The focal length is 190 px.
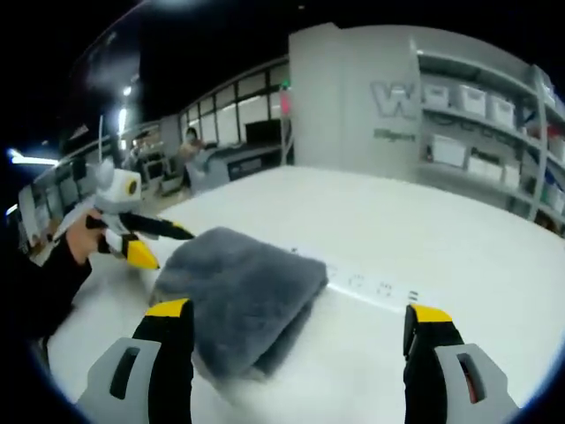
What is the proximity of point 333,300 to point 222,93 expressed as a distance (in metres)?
5.13

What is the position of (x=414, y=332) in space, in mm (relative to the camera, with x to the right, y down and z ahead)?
(59, 55, 66)

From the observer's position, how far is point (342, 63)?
1743mm

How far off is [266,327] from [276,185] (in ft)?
1.89

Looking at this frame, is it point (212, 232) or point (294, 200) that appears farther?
point (294, 200)

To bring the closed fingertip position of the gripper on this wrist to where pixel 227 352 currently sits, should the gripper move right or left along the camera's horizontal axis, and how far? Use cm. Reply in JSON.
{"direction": "left", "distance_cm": 6.7}

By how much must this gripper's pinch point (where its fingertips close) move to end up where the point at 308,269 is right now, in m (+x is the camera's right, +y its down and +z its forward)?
(0.004, -0.001, 0.074)

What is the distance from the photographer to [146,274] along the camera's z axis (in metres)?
0.26

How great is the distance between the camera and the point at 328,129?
227.8cm

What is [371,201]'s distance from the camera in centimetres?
48.9

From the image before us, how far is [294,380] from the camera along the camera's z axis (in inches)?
5.03

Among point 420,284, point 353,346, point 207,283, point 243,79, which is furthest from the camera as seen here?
point 243,79

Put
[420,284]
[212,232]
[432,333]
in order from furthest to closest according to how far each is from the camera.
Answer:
[212,232]
[420,284]
[432,333]

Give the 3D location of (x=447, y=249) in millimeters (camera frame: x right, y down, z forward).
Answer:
(293, 55, 270)

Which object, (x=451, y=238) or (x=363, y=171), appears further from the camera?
(x=363, y=171)

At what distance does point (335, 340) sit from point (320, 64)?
9.271 feet

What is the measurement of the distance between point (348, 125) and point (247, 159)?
1368 mm

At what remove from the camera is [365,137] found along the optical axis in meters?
2.13

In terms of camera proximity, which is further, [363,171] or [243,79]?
[243,79]

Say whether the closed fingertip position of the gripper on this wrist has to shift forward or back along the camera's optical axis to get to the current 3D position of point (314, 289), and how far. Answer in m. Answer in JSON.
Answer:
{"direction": "forward", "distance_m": 0.062}

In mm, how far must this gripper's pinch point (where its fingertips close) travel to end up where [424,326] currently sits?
82

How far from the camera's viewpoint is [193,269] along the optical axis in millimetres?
203

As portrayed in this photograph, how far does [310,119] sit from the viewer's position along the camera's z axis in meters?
2.31

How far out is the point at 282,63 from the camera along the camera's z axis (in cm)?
263.9

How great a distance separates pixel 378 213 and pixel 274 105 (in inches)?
142.54

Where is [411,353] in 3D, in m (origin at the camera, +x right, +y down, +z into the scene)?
(0.057, 0.065, 0.061)

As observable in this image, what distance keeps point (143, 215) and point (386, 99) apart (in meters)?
2.54
